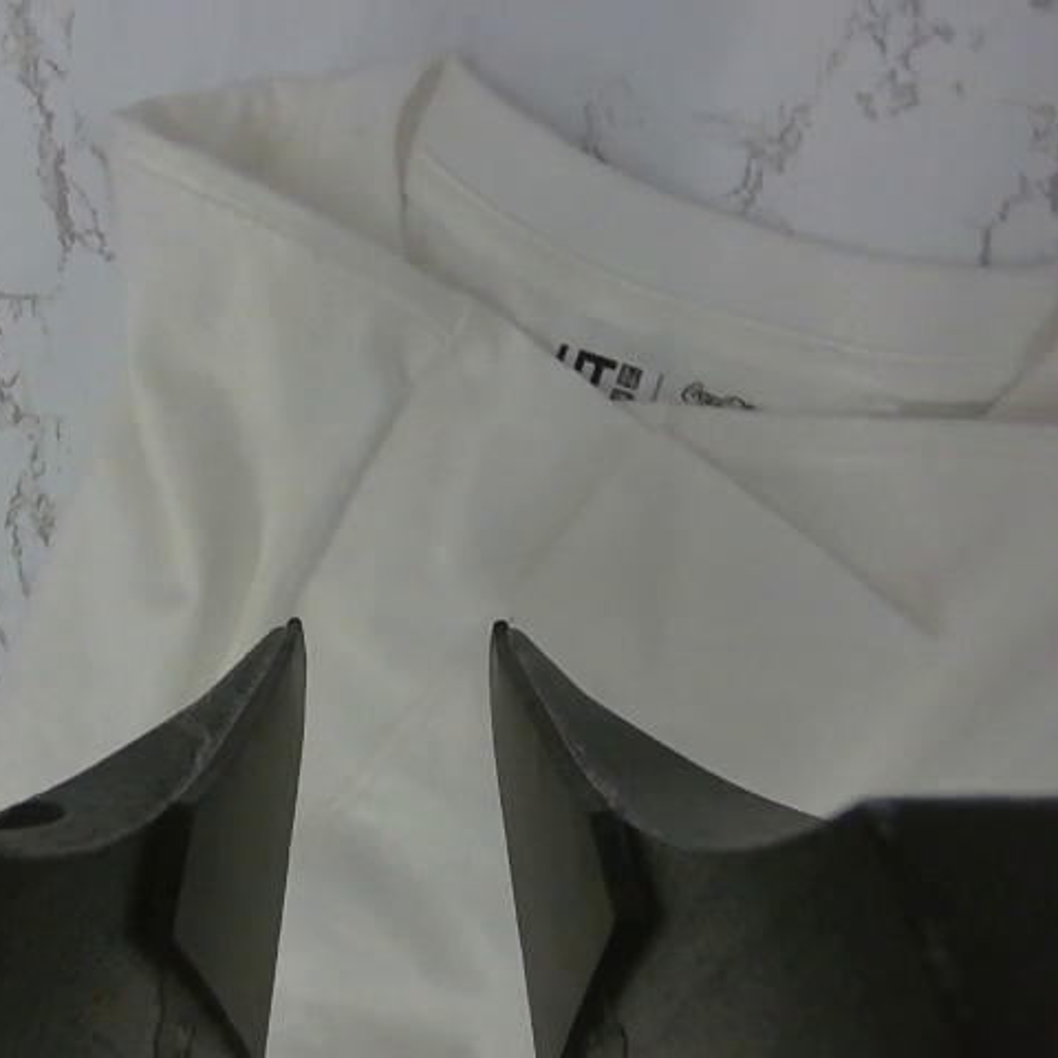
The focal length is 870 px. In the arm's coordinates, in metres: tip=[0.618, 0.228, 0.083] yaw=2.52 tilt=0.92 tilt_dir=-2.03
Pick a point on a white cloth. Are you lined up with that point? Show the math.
White cloth: at (838, 600)
Where the gripper would land, going straight down: (450, 626)
Gap right in the image ≈ 0.088 m
Gap up in the image ≈ 0.006 m
Image right, in the arm's axes = (cos(yaw), sin(yaw)) = (cos(2.52), sin(2.52)) = (-0.813, 0.582)
Image up, in the arm's axes = (-sin(yaw), cos(yaw)) = (-0.582, -0.813)
Move = gap right × image right + gap up × image up = 0.088 × (-0.813, 0.582) + 0.006 × (-0.582, -0.813) = (-0.075, 0.046) m
New position = tip + move = (0.618, 0.228) + (-0.075, 0.046) = (0.543, 0.274) m
Distance to move = √((-0.075)² + 0.046²) = 0.088 m
Lined up (within 0.02 m)? 0.088 ≥ 0.02, so no
